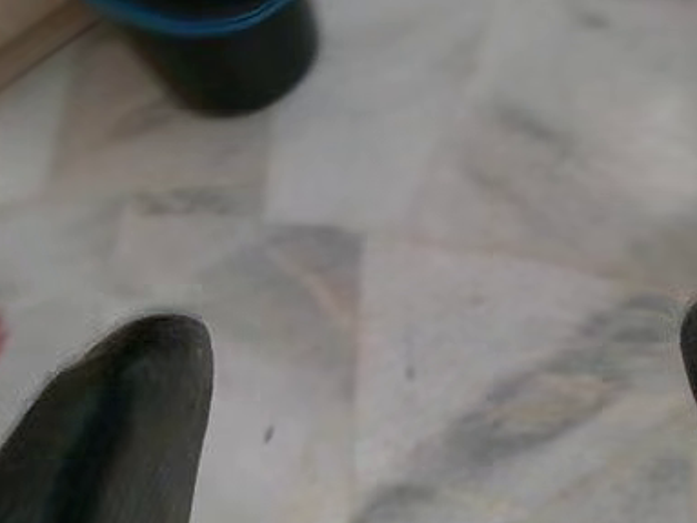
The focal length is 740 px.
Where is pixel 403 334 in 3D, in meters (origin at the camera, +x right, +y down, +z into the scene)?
(0.060, 0.080, 0.783)

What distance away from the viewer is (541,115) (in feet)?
2.822

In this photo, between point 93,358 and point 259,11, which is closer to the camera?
point 93,358

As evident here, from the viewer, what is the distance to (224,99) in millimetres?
925

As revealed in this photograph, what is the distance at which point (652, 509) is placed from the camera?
2.119 ft

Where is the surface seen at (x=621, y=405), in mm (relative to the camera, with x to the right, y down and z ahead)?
(266, 141, 694)

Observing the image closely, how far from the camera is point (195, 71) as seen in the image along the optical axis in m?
0.869

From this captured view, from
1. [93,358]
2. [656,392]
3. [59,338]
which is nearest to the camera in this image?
[93,358]

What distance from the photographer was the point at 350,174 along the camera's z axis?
88.6cm

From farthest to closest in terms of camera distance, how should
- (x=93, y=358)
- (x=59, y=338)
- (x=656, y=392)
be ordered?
(x=59, y=338)
(x=656, y=392)
(x=93, y=358)

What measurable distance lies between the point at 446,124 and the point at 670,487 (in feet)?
1.550

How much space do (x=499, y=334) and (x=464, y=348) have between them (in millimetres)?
39

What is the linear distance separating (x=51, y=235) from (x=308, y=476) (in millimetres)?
474

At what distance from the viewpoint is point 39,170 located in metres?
1.007

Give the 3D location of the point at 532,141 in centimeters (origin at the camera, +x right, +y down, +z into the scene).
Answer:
(21.4, -13.8, 85.1)

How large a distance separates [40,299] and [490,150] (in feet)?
1.898

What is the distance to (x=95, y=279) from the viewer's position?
91.0 cm

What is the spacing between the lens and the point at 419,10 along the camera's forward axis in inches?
37.71

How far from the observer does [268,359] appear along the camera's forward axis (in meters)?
0.811

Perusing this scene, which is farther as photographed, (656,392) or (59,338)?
(59,338)

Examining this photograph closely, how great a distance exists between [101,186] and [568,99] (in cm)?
59.7

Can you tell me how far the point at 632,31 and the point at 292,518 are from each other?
0.680 m

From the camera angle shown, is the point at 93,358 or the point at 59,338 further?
the point at 59,338
